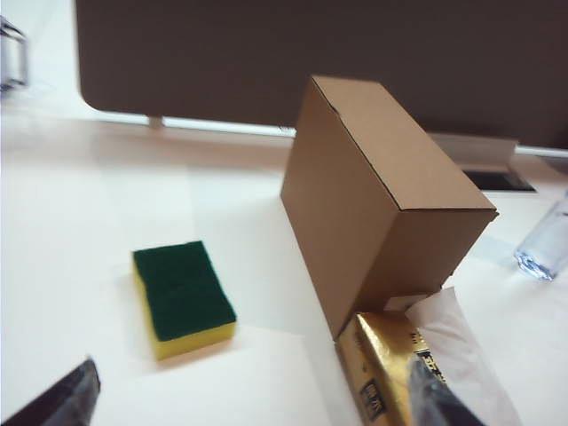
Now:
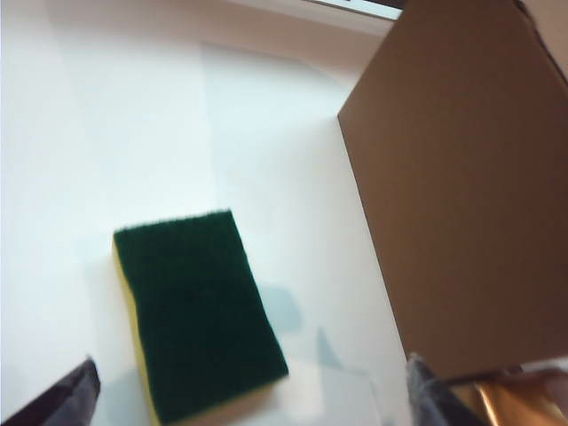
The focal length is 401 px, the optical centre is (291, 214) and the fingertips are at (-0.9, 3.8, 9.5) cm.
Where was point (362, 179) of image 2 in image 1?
[295, 224]
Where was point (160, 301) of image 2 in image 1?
[158, 283]
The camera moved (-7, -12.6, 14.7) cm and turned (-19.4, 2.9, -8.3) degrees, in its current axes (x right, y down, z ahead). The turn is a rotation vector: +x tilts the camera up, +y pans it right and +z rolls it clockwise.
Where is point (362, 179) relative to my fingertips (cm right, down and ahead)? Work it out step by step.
Same point in image 1: (295, 224)
Lens distortion: small
With the camera's turn undone = (295, 224) rotated by (19.4, -2.9, 8.3) degrees = (283, 83)
Shift in y = 83 - 179 = -96 px
Pixels from centre = 83 - 214 = -131 px
Depth = (focal length · move down - pixels from centre · move ahead) / shift = (401 · (-12.6) - (-131) · 14.7) / (-96) = (-5052.6 - (-1925.7)) / (-96) = -3126.9 / (-96) = 32.6 cm
Right of the camera = (x - centre x) · depth / focal length = (362 - 291) · 32.6 / 401 = 5.8 cm
Down from the camera = (y - centre y) · depth / focal length = (179 - 214) · 32.6 / 401 = -2.8 cm
From the fingertips = (right, down, depth) - fingertips = (5.8, -2.8, 32.6) - (-0.9, 3.8, 9.5) = (6.7, -6.6, 23.1) cm
Would closing now pinch that exact spot? no
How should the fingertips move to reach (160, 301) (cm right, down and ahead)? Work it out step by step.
Same point in image 1: (158, 283)
Lens distortion: small
With the camera's turn undone = (158, 283) rotated by (19.4, -2.9, 8.3) degrees = (135, 124)
Shift in y = 124 - 301 = -177 px
Pixels from centre = 124 - 214 = -90 px
Depth = (focal length · move down - pixels from centre · move ahead) / shift = (401 · (-12.6) - (-90) · 14.7) / (-177) = (-5052.6 - (-1323)) / (-177) = -3729.6 / (-177) = 21.1 cm
Right of the camera = (x - centre x) · depth / focal length = (160 - 291) · 21.1 / 401 = -6.9 cm
Down from the camera = (y - centre y) · depth / focal length = (301 - 214) · 21.1 / 401 = 4.6 cm
From the fingertips = (right, down, depth) - fingertips = (-6.9, 4.6, 21.1) - (-0.9, 3.8, 9.5) = (-6.0, 0.8, 11.6) cm
Would closing now pinch that exact spot? no
